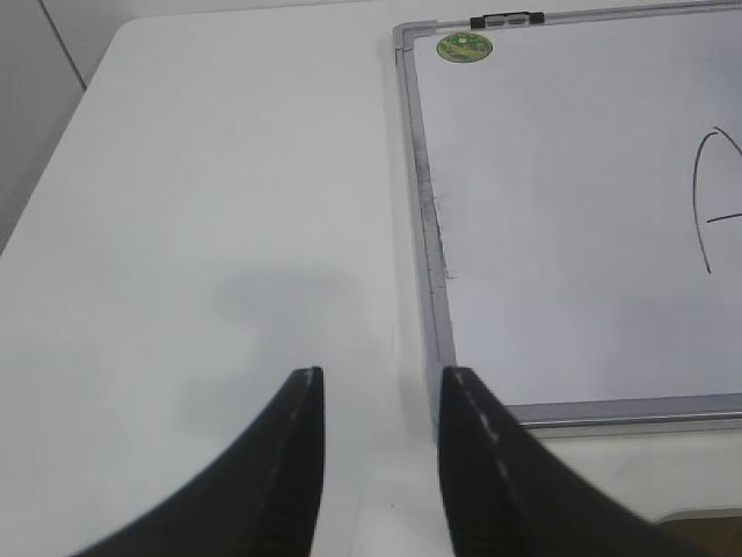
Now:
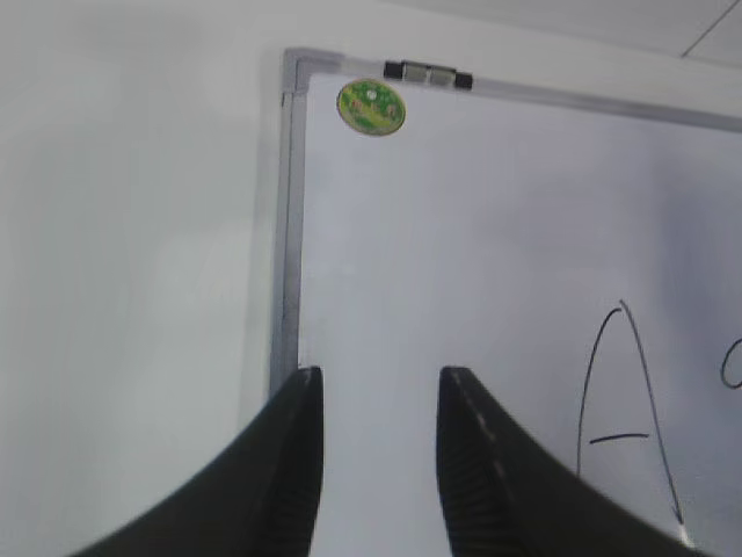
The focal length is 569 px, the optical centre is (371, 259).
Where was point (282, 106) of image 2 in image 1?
[395, 60]
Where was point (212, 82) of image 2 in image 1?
[344, 58]
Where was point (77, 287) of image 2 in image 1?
[269, 175]
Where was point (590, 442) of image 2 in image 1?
[708, 221]
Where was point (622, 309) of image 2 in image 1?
[716, 132]
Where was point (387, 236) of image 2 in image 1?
[490, 116]
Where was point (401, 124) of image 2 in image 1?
[490, 51]
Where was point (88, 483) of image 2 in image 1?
[291, 276]
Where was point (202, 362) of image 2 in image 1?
[360, 206]
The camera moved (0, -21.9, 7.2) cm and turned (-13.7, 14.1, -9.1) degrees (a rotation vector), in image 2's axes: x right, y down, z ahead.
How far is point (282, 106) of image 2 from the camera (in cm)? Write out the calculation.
Match in image 1: (395, 60)
Lens distortion: small
Corrected for the turn = (395, 60) rotated by (13.7, -14.1, 9.1) degrees = (295, -119)
Disparity in y = -119 - 106 = -225 px
Pixels from centre = -119 - 259 = -378 px
Depth = (focal length * move down - pixels from centre * move ahead) / disparity = (569 * (-21.9) - (-378) * 7.2) / (-225) = (-12461.1 - (-2721.6)) / (-225) = -9739.5 / (-225) = 43.3 cm
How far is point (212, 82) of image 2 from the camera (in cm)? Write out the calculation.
Match in image 1: (344, 58)
Lens distortion: small
Corrected for the turn = (344, 58) rotated by (13.7, -14.1, 9.1) degrees = (236, -139)
Disparity in y = -139 - 82 = -221 px
Pixels from centre = -139 - 259 = -398 px
Depth = (focal length * move down - pixels from centre * move ahead) / disparity = (569 * (-21.9) - (-398) * 7.2) / (-221) = (-12461.1 - (-2865.6)) / (-221) = -9595.5 / (-221) = 43.4 cm
